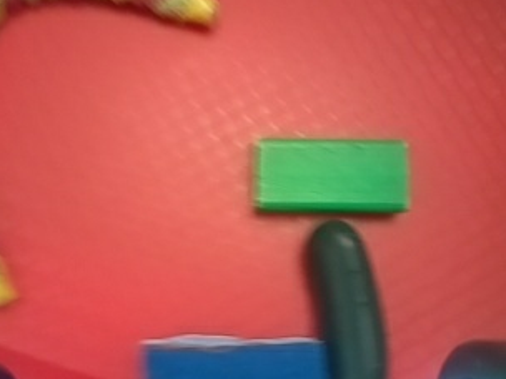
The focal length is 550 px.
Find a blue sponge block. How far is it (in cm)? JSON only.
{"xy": [202, 376], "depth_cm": 20.0}
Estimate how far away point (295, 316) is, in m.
0.22
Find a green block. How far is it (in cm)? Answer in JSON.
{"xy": [302, 175], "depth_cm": 22.0}
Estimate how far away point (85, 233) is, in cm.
22.8
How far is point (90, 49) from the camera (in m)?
0.24
